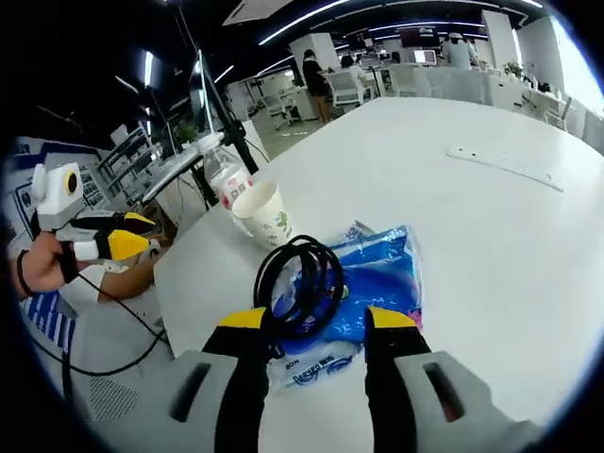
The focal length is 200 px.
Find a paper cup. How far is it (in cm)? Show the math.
Position in the image: (265, 228)
Endpoints: (243, 224), (283, 208)
Apparent span = √((283 - 243)² + (224 - 208)²) = 43 px
True span ≈ 5.5 cm
Depth = focal length · true span / apparent span = 200 · 5.5 / 43 = 25.6 cm
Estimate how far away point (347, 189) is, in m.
0.338
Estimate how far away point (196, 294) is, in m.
0.266
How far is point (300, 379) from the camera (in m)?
0.137
